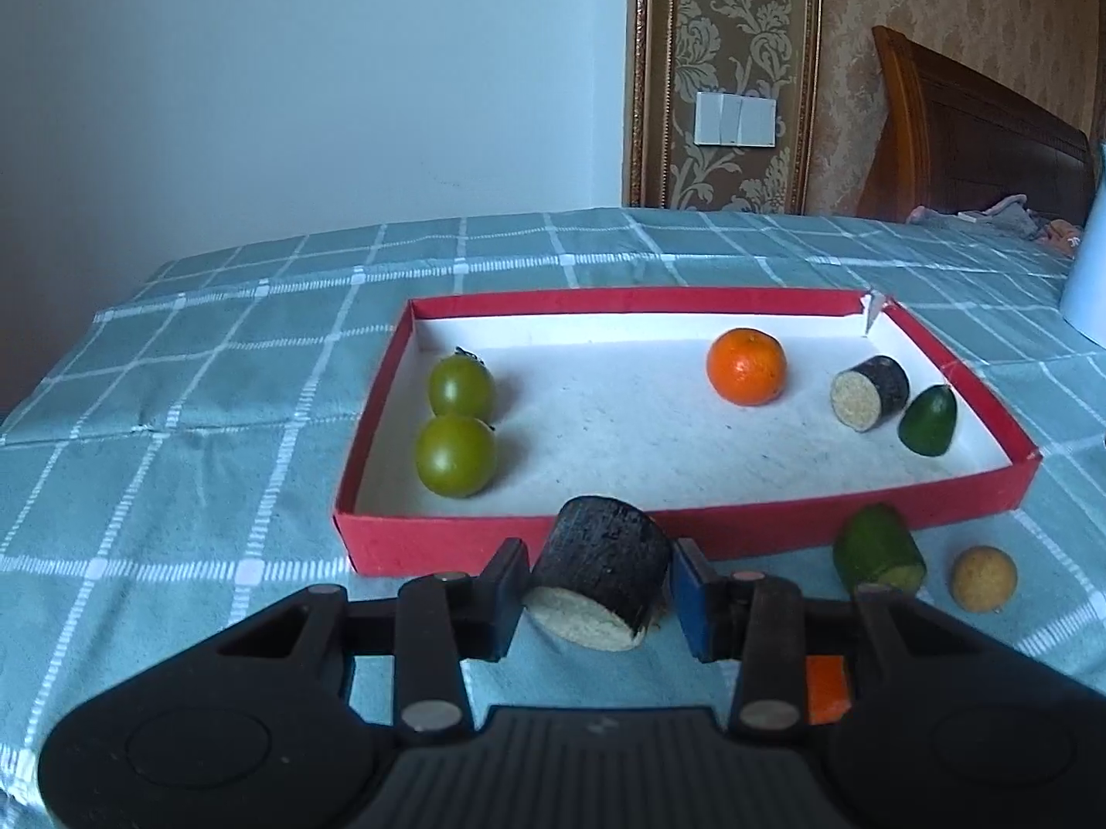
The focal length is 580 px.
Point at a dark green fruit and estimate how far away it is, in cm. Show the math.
Pixel: (457, 449)
Opposite edges: (415, 456), (497, 456)
Size in pixels = 497 - 415 = 82 px
Physical size ≈ 3.3 cm
Distance from the camera = focal length * physical size / size in pixels = 580 * 3.3 / 82 = 23.3 cm
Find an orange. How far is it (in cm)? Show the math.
Pixel: (744, 365)
Opposite edges: (706, 366), (786, 366)
Size in pixels = 786 - 706 = 80 px
Physical size ≈ 4.2 cm
Distance from the camera = focal length * physical size / size in pixels = 580 * 4.2 / 80 = 30.4 cm
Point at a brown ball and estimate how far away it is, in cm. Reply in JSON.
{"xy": [985, 575], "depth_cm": 17.8}
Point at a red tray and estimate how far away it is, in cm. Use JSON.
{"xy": [607, 404], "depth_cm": 29.8}
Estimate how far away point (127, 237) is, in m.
0.584
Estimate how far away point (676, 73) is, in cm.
76.2
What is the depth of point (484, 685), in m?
0.167
